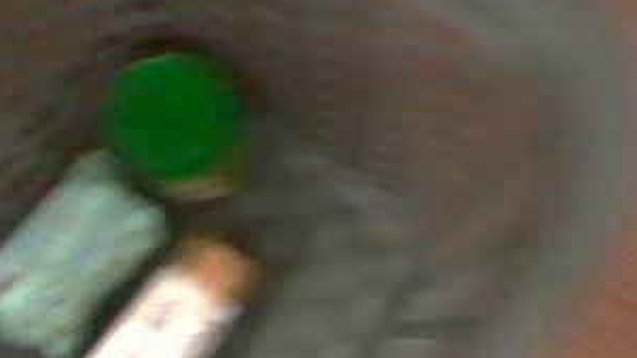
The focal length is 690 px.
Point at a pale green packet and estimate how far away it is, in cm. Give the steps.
Pixel: (32, 295)
Opposite edges: (19, 225), (100, 300)
Apparent span = sqrt((100 - 19)^2 + (300 - 225)^2) = 110 px
True span: about 6.6 cm
Depth = focal length * true span / apparent span = 690 * 6.6 / 110 = 41.4 cm
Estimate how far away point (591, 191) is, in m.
0.191
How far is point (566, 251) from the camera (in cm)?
18.9
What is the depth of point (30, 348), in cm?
43.0
